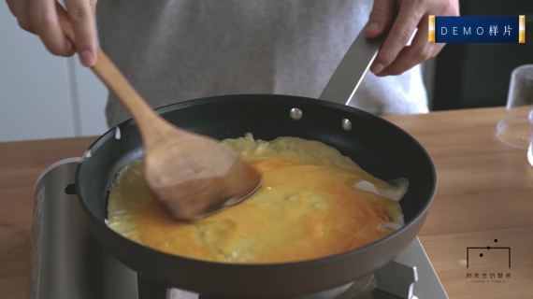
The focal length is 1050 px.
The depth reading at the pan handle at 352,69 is 91.0 cm.
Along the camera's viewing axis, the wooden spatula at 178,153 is 85.2 cm out.
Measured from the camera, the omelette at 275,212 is 81.8 cm away.
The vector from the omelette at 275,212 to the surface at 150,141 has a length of 11.7 cm.
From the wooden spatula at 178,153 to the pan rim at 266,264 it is 18.8 cm.
